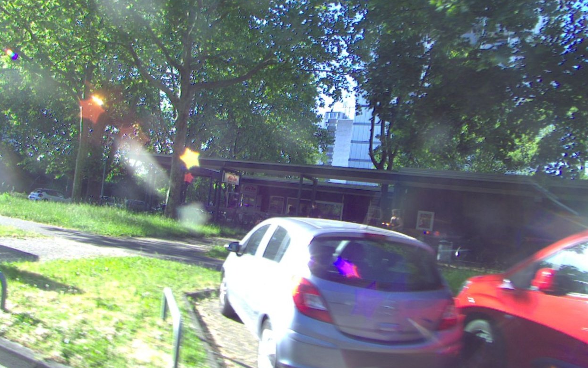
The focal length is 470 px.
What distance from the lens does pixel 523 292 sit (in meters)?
4.72

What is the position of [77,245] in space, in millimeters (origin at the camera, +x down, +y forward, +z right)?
(1415, 10774, -5241)

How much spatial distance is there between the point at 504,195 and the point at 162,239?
15.3m

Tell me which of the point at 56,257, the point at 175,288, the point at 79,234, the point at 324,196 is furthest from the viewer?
the point at 324,196

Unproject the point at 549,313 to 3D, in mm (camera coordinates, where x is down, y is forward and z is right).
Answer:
(1131, 4369, 2286)

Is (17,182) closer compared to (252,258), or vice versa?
(252,258)

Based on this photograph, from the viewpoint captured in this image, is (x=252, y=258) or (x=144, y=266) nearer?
(x=252, y=258)

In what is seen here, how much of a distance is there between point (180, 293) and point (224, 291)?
104cm

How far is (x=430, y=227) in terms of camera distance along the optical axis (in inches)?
896

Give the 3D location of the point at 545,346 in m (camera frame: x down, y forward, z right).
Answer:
(1.42, 4.36, 2.26)

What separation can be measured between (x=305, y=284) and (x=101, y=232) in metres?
12.2

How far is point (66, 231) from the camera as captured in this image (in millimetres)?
13418

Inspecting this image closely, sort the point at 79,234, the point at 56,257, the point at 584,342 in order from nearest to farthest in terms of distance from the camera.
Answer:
1. the point at 584,342
2. the point at 56,257
3. the point at 79,234

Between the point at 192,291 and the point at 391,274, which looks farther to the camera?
the point at 192,291

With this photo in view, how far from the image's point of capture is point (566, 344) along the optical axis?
416cm

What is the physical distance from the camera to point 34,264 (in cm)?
752

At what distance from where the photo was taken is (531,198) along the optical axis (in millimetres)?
21396

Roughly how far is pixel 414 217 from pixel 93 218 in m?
14.7

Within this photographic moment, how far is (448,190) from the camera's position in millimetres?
22711

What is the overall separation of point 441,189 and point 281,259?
754 inches

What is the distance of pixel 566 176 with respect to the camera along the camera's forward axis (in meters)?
16.4

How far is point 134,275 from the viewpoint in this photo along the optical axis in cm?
776

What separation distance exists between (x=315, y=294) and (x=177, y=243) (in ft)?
36.4
